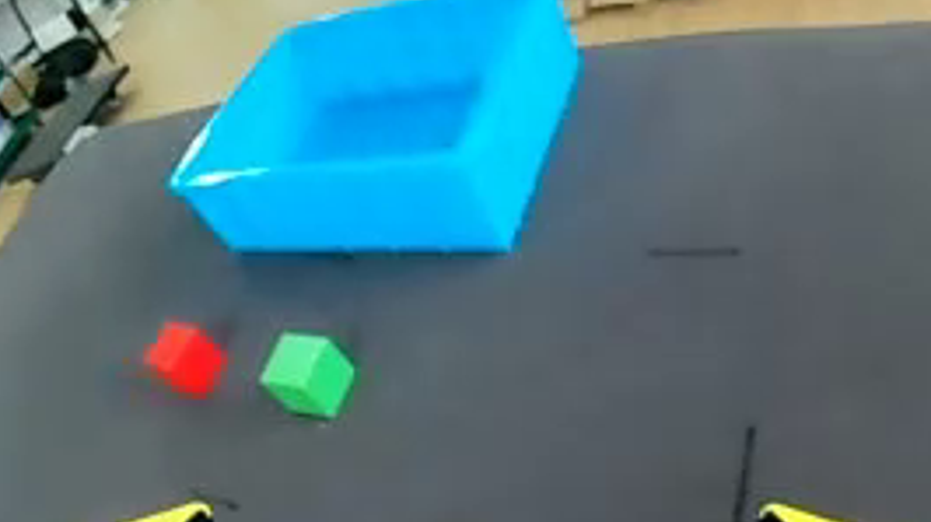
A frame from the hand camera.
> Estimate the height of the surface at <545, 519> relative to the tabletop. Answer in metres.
0.000 meters.
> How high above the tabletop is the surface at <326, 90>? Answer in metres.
0.021 meters.
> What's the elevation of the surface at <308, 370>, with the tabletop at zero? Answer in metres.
0.027 meters.
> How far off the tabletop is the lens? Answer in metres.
0.267 meters.
